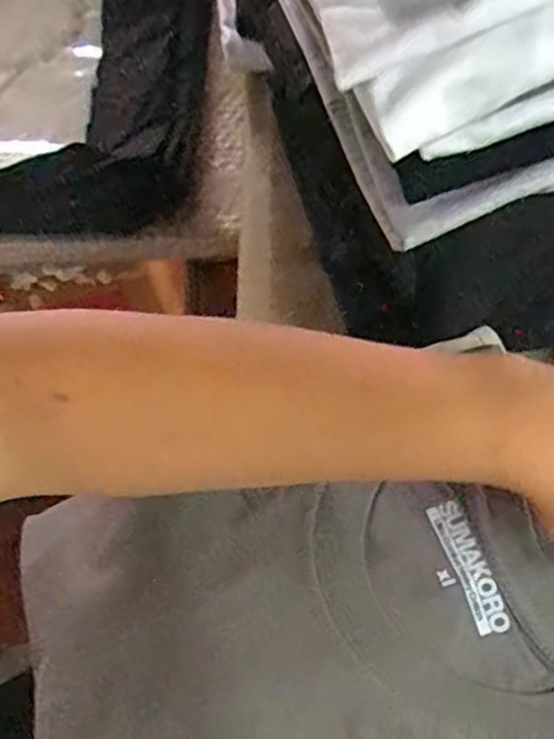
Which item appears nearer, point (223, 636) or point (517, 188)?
point (223, 636)

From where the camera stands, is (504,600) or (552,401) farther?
(504,600)

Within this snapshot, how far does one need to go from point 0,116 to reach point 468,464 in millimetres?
601

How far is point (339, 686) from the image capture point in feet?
0.903

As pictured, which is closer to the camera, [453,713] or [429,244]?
[453,713]

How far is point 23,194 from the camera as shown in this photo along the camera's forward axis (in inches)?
23.79

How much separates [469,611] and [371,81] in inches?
8.76

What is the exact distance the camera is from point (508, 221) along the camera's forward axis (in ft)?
1.127

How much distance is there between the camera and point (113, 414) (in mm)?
269

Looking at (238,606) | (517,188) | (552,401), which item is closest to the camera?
(552,401)

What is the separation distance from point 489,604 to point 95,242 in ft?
1.549

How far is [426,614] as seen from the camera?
29.1cm

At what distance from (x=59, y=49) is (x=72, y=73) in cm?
2.8

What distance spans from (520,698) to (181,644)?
14.5 cm

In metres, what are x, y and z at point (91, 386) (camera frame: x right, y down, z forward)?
(-0.066, 0.008, 0.264)

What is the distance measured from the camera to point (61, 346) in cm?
26.7

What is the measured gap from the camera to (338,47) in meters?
0.314

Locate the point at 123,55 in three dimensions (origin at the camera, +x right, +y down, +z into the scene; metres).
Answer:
(-0.149, -0.302, 0.772)

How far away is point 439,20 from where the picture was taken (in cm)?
29.8

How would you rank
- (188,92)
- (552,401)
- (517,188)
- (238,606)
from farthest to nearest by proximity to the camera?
(188,92) > (517,188) > (238,606) > (552,401)

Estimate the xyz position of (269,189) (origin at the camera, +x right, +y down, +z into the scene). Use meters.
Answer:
(-0.004, -0.122, 0.529)

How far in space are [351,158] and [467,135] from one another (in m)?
0.063

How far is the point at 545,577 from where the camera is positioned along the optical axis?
0.998 feet
